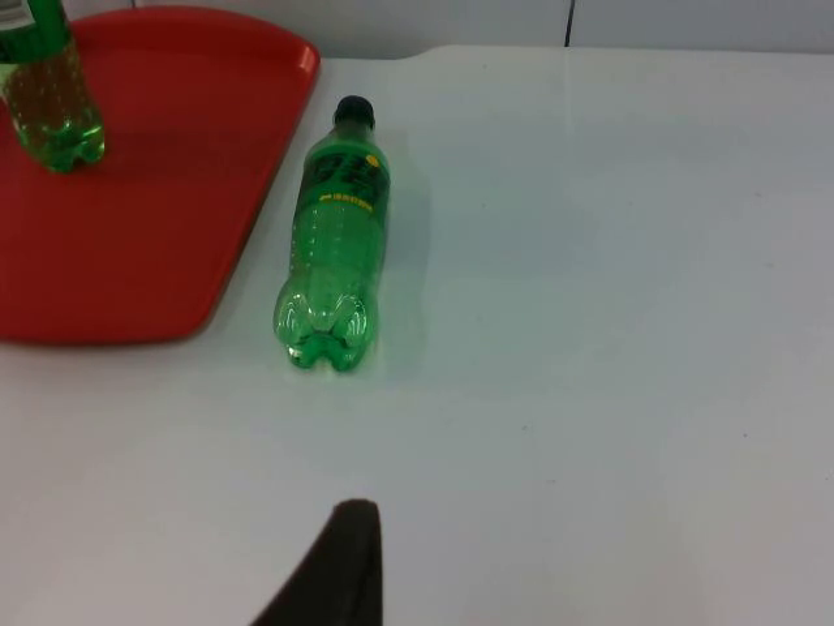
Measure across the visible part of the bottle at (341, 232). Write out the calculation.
Physical size ≈ 5.8 cm
Opposite edges: (293, 228), (383, 236)
Size in the image = √((383 - 293)² + (236 - 228)²) = 90 px
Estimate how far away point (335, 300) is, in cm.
46.5
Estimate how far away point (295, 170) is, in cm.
61.9
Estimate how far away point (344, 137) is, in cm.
55.2
